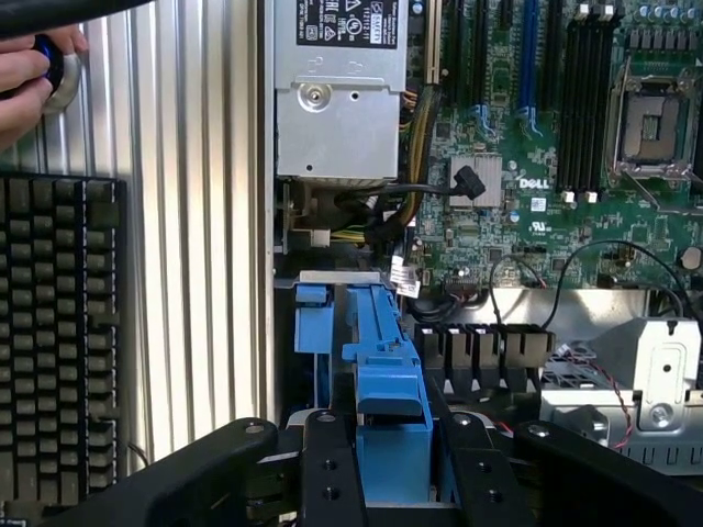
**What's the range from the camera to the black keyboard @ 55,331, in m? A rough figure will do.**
~0.37 meters.

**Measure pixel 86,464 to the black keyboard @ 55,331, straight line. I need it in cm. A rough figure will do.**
~12 centimeters.

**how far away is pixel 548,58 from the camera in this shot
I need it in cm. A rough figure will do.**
~36 centimeters.

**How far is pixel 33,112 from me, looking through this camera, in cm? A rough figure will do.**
~33 centimeters.

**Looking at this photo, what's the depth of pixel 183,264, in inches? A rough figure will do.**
~16 inches.

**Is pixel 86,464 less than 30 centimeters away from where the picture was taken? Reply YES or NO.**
NO.

